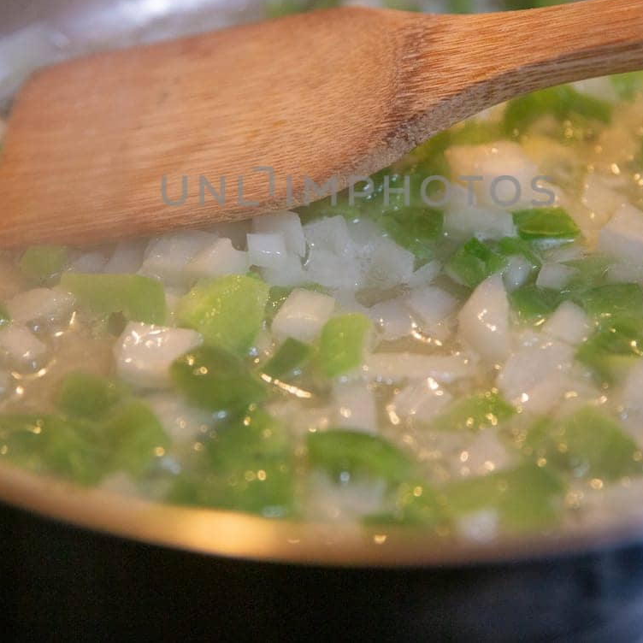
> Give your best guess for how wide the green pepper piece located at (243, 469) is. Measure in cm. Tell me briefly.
1.3 cm, roughly.
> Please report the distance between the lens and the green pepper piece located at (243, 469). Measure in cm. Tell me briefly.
19.1 cm.
